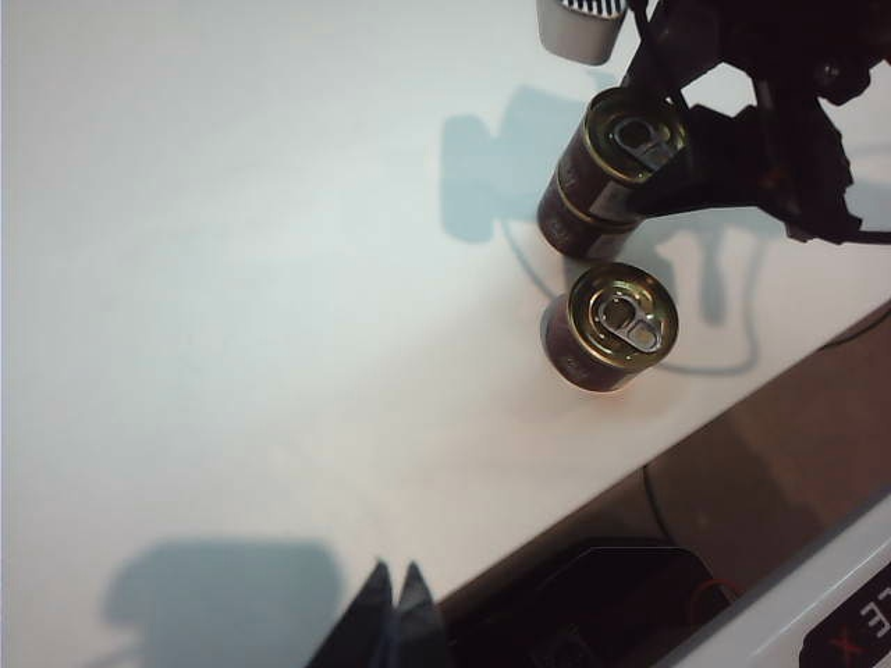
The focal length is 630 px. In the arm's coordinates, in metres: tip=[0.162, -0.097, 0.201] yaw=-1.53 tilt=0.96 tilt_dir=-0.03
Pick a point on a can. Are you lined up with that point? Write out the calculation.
Can: pixel (610, 327)
Where the gripper would land, going straight down: (382, 623)
Offset right in the picture: about 0.094 m
Offset up in the picture: about 0.124 m
Picture right, in the arm's axes = (cos(yaw), sin(yaw)) = (cos(-1.53), sin(-1.53)) = (0.041, -0.999)
Picture up, in the arm's axes = (-sin(yaw), cos(yaw)) = (0.999, 0.041)
Move = offset right * picture right + offset up * picture up = 0.094 * (0.041, -0.999) + 0.124 * (0.999, 0.041) = (0.128, -0.089) m
Goal = tip + move = (0.162, -0.097) + (0.128, -0.089) = (0.290, -0.186) m
Length of the move = sqrt(0.128^2 + (-0.089)^2) = 0.156 m
Lined up (within 0.02 m)? 0.156 >= 0.02, so no
